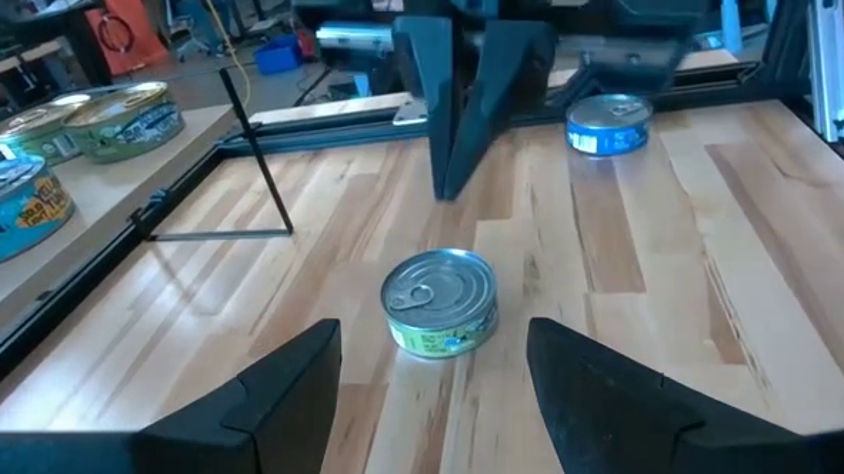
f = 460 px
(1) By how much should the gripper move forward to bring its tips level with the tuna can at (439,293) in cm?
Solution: 19.4 cm
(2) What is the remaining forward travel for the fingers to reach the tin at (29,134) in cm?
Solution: 28.9 cm
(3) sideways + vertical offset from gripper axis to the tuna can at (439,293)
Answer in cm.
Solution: Right: 1.7 cm, down: 7.4 cm
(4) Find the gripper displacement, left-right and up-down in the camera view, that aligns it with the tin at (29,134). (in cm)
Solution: Left: 31.3 cm, up: 2.5 cm
